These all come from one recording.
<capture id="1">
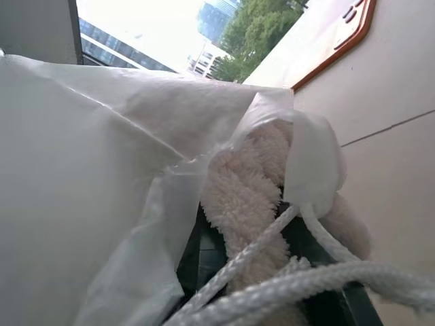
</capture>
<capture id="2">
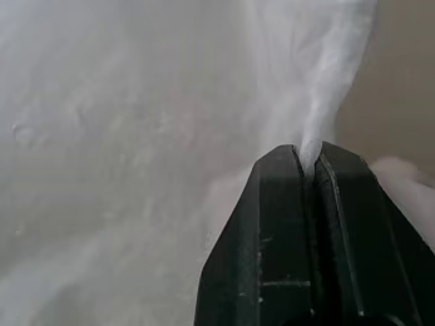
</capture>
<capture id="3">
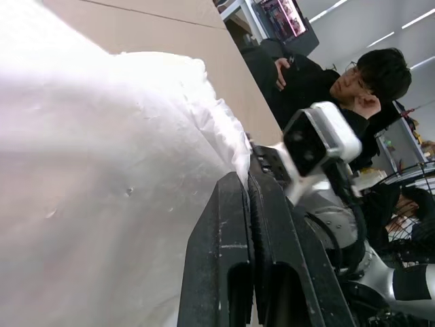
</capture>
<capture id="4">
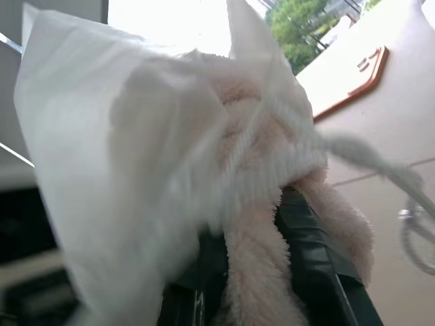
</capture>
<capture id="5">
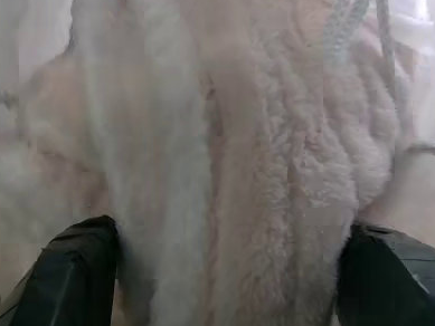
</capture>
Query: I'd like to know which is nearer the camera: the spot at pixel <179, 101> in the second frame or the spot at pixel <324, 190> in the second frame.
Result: spot at pixel <324, 190> in the second frame
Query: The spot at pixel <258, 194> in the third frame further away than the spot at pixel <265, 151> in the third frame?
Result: no
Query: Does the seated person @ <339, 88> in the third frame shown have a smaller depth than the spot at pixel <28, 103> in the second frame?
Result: no
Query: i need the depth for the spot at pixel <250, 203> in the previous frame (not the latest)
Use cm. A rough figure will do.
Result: 7
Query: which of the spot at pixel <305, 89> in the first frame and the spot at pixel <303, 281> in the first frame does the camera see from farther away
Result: spot at pixel <305, 89> in the first frame
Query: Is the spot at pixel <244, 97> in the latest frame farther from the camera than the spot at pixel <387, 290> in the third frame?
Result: no
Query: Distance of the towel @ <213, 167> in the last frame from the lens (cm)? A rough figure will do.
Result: 8
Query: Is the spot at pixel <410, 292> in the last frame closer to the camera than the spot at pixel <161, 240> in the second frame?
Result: yes
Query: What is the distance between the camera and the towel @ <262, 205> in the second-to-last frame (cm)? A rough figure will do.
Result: 7
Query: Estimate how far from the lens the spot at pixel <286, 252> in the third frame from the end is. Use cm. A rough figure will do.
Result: 6
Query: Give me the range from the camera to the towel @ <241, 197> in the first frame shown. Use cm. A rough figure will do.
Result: 7
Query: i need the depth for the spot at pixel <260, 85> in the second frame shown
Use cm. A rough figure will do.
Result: 11
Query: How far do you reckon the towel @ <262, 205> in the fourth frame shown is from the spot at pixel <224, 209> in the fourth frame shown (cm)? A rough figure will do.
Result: 1
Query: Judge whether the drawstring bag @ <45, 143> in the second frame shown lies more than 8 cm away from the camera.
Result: yes
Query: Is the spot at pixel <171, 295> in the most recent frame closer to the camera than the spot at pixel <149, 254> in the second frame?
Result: yes
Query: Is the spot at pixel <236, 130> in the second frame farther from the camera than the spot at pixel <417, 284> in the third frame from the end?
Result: no
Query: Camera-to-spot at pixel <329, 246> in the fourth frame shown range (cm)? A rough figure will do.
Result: 6
